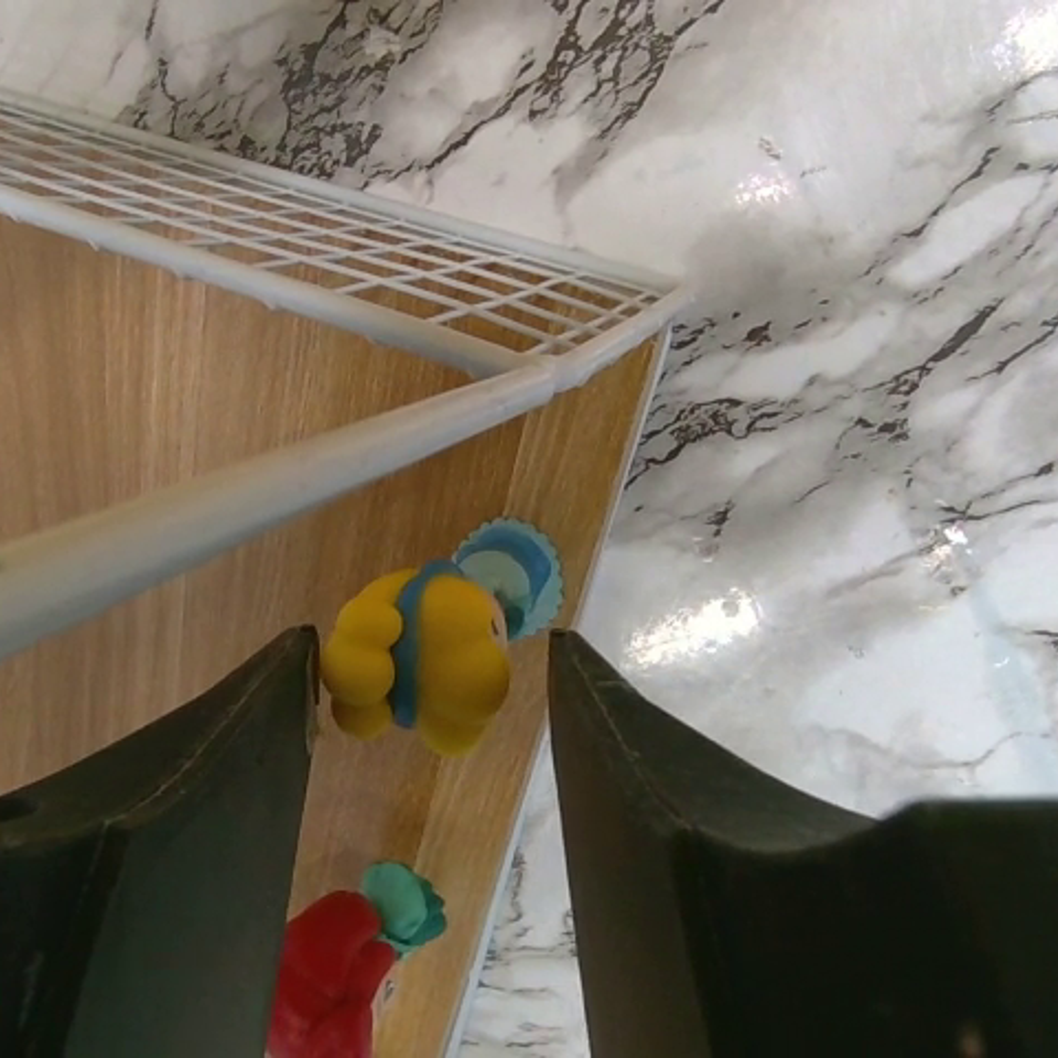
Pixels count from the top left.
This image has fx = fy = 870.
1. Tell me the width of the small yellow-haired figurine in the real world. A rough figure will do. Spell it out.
three centimetres
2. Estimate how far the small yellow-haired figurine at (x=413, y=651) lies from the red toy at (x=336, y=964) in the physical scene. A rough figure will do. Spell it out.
nine centimetres
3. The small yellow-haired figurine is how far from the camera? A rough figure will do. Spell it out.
fourteen centimetres
